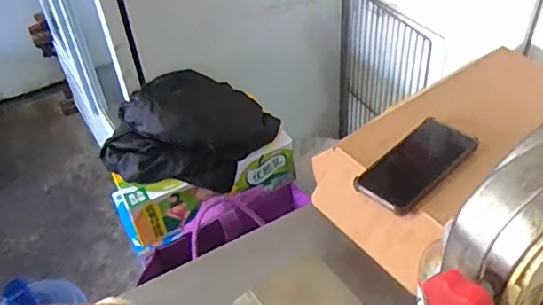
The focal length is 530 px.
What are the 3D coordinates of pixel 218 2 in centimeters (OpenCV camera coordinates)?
(-11.5, -32.7, 115.4)

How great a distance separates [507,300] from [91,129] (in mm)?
2128

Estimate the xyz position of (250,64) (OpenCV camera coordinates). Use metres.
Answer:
(-0.052, -0.218, 1.315)

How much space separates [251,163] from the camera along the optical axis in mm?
1058

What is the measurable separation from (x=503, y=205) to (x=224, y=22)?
99.2cm

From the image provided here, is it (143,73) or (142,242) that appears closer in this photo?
(142,242)

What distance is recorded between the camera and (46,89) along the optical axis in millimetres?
2406

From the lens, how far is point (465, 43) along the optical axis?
0.996 m

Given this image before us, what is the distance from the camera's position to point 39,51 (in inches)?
85.80

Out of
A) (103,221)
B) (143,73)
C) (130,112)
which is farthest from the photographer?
(103,221)

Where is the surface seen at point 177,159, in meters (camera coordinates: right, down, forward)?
(-0.178, 0.012, 0.994)

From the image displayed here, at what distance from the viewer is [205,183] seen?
102.0 centimetres

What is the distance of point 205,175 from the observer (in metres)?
1.007

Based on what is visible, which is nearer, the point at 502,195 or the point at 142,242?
the point at 502,195

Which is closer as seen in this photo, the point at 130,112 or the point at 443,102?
the point at 443,102

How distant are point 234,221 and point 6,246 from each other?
4.061 ft

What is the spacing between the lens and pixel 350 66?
138.4 cm

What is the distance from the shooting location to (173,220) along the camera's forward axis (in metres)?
1.037

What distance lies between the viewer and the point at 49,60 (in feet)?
7.356

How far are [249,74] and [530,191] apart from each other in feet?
3.540

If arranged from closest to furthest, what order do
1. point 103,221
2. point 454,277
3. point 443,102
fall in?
point 454,277, point 443,102, point 103,221

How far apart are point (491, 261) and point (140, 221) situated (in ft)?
2.609

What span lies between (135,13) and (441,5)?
601mm
